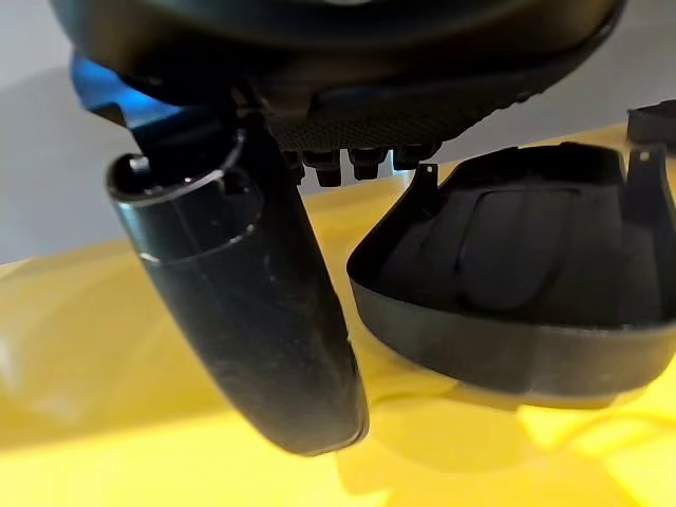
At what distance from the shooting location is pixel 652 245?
0.177 m

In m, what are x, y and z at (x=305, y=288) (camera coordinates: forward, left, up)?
(0.062, 0.006, -0.005)

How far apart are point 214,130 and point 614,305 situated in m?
0.184

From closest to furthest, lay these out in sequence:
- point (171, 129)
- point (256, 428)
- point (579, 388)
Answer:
point (171, 129), point (256, 428), point (579, 388)

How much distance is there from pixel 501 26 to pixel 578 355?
0.350 feet

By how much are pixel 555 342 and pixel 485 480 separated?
0.197ft

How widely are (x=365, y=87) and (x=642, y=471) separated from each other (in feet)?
0.515

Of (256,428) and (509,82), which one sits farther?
(256,428)

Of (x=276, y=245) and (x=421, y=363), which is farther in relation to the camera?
(x=421, y=363)

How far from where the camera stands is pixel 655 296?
0.148 m

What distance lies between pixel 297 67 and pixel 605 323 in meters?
0.167

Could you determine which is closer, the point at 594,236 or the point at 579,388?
the point at 579,388

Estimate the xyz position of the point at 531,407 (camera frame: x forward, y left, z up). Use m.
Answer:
(0.138, -0.085, -0.062)

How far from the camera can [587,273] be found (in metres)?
0.171

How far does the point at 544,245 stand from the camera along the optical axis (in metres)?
0.197

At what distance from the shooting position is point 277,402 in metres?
0.070

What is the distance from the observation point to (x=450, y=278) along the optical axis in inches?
7.39

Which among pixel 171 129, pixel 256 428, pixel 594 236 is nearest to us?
pixel 171 129

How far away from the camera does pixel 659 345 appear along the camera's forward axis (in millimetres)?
104

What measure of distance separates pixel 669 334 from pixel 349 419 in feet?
0.358

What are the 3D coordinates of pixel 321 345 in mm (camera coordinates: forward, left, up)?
(68, 3, -18)

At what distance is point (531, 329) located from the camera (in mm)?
109

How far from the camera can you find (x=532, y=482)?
11.7 centimetres
